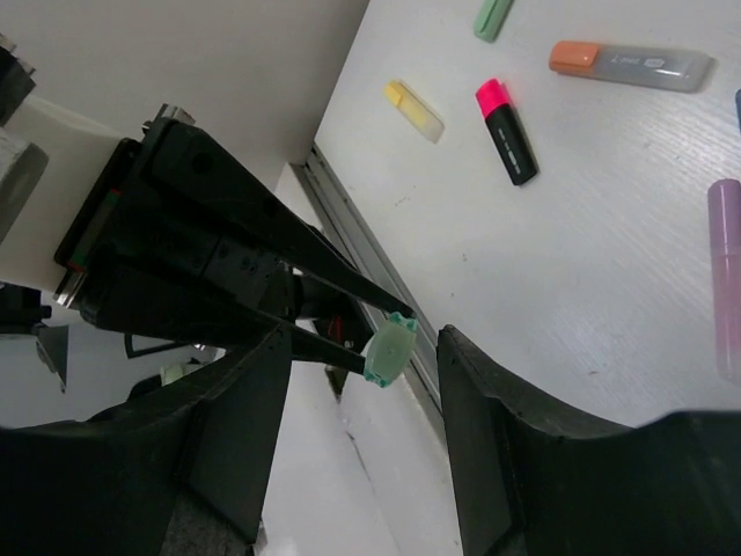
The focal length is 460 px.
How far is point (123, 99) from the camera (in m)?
0.630
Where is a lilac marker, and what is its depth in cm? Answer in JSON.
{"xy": [724, 194], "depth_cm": 26.4}
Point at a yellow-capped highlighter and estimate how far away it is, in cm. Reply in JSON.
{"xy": [408, 103], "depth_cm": 52.3}
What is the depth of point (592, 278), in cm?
34.5
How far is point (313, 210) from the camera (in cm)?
71.2
